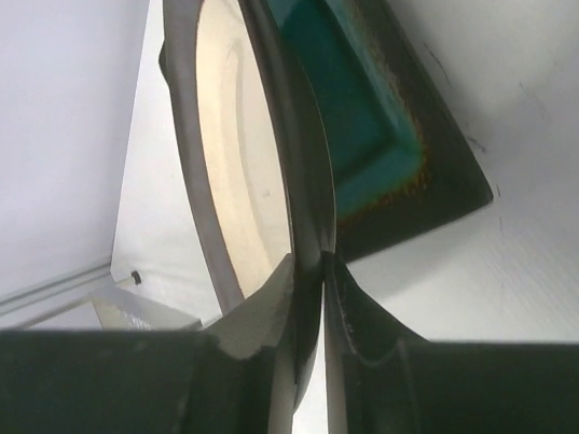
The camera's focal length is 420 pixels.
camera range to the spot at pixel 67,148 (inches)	21.0
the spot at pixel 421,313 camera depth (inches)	9.4
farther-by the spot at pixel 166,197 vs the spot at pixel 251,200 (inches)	10.0
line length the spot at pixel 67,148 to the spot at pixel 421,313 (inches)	18.9
